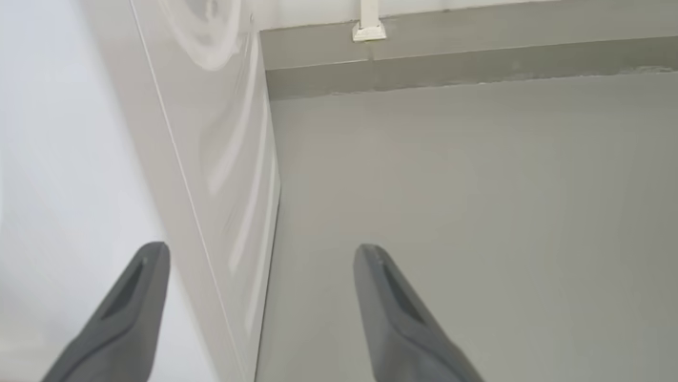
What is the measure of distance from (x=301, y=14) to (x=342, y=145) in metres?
0.39

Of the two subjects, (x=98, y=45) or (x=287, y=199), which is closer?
(x=98, y=45)

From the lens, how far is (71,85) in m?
0.20

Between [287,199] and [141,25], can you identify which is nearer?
[141,25]

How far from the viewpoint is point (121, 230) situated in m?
0.25

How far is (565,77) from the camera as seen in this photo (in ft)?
3.23

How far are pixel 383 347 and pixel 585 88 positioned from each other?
99.2 cm

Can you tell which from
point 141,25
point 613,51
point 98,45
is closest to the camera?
point 98,45

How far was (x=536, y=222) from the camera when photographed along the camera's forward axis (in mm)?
678

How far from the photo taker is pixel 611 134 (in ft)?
2.73

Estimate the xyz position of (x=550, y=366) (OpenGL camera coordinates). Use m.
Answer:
(0.208, -0.176, -0.514)

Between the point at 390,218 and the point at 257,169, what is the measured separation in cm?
23.0

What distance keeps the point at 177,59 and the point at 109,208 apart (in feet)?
0.35

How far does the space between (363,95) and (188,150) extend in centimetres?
72.4

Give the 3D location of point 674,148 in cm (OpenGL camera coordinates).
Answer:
(49.9, 6.4, -79.2)

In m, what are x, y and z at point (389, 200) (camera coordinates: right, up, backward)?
(0.072, -0.015, -0.727)

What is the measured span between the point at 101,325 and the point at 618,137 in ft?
2.93

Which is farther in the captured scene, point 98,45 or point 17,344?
point 17,344

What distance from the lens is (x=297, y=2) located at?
1037 mm

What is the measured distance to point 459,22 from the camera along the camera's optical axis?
107.0 cm

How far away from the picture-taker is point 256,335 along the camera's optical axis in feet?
1.66

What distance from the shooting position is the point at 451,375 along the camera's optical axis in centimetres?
7.4

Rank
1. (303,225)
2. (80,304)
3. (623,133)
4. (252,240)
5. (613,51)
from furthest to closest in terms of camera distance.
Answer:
1. (613,51)
2. (623,133)
3. (303,225)
4. (252,240)
5. (80,304)
